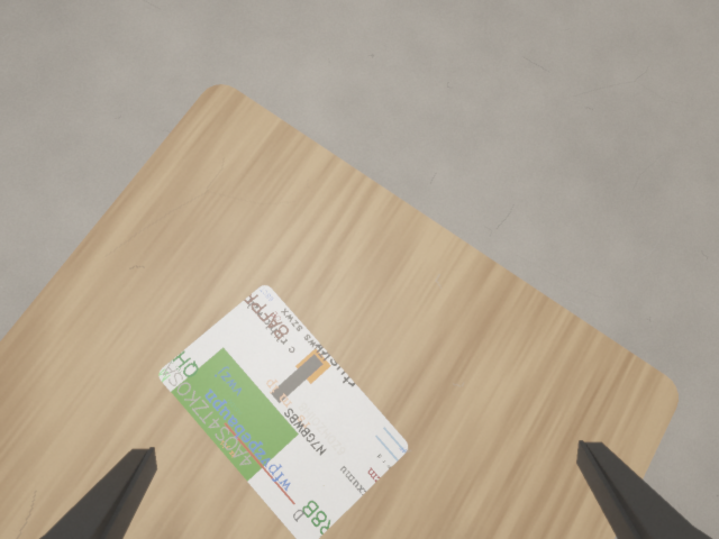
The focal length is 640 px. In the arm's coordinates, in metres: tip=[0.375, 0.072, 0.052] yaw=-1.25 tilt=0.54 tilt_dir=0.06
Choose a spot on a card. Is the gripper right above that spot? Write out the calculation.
Card: pixel (284, 413)
Spot straight below the gripper: (315, 431)
Error right in the picture ~ -0.011 m
Error up in the picture ~ 0.007 m
Picture right, in the arm's axes = (cos(yaw), sin(yaw)) = (cos(-1.25), sin(-1.25)) = (0.315, -0.949)
Picture up, in the arm's axes = (-sin(yaw), cos(yaw)) = (0.949, 0.315)
Move = error right * picture right + error up * picture up = -0.011 * (0.315, -0.949) + 0.007 * (0.949, 0.315) = (0.003, 0.013) m
New position = tip + move = (0.375, 0.072) + (0.003, 0.013) = (0.378, 0.085) m
Length of the move = sqrt(0.003**2 + 0.013**2) = 0.013 m
Lined up (within 0.02 m)? 0.013 < 0.02, so yes
